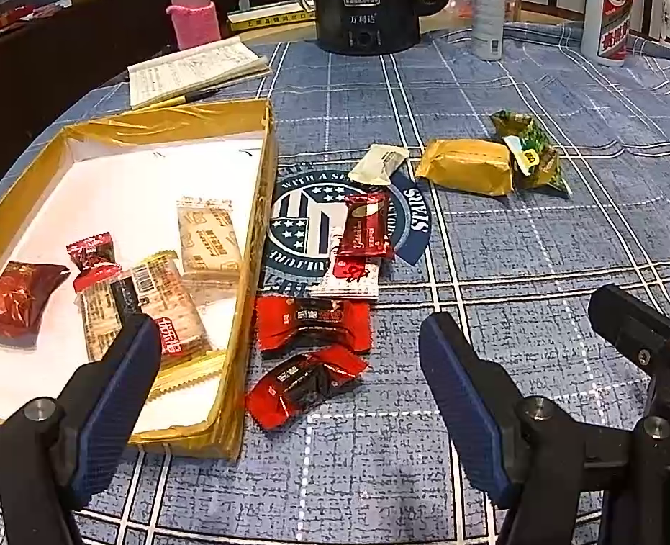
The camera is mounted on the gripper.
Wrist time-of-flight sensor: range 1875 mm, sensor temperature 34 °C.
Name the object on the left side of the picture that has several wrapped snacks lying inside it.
It is a shallow open box with a white inside and yellowish tape along its edges.

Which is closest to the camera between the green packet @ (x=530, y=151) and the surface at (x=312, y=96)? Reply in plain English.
The green packet @ (x=530, y=151) is nearer.

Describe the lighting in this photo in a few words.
Bright enough to see clearly, indoors.

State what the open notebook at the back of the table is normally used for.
A notebook is normally used for writing down notes.

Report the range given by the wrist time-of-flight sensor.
The wrist time-of-flight sensor gives a range of 1875 mm.

